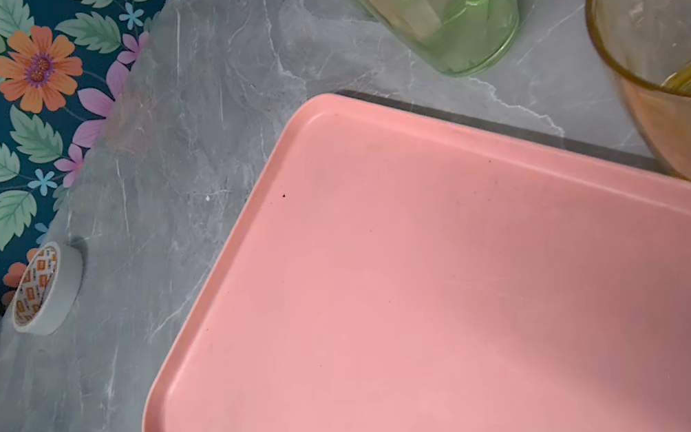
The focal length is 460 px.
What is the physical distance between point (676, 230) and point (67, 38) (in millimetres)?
723

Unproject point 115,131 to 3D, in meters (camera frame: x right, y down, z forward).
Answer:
(-0.286, -0.100, 0.588)

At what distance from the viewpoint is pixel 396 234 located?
27.5 centimetres

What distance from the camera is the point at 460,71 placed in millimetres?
283

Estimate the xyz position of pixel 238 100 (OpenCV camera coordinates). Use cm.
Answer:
(-9.9, -10.3, 43.9)

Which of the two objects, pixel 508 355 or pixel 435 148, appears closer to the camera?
pixel 508 355

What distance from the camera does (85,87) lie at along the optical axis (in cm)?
66.9

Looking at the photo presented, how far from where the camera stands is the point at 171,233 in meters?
0.431

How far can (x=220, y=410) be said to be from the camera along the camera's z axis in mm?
315

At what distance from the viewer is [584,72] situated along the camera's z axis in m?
0.241

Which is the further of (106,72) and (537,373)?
(106,72)

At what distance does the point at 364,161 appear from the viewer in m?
0.311

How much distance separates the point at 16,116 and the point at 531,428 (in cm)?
69.9

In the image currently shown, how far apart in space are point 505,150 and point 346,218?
0.108m

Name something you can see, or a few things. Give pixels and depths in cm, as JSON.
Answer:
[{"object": "salmon-pink tray", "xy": [459, 306], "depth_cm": 23.7}]

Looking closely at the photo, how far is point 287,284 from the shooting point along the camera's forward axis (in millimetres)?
315

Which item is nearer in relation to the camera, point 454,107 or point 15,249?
point 454,107

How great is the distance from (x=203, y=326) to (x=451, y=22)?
26.2 cm
